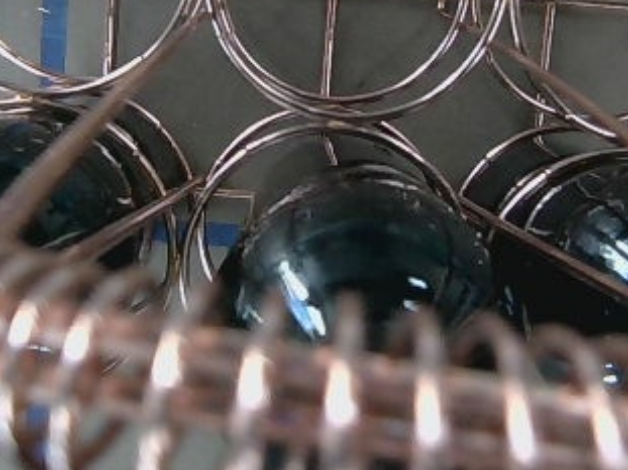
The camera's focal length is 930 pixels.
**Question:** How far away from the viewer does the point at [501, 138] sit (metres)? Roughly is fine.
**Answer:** It's 0.38 m away.

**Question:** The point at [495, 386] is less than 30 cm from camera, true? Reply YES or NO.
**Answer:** YES

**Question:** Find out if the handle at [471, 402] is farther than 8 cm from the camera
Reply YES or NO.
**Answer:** YES

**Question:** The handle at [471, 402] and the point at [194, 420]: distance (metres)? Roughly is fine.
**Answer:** Roughly 0.04 m.

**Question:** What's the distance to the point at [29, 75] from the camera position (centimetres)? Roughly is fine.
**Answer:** That's 37 cm.

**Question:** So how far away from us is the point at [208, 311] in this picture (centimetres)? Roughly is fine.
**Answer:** It's roughly 21 cm from the lens.

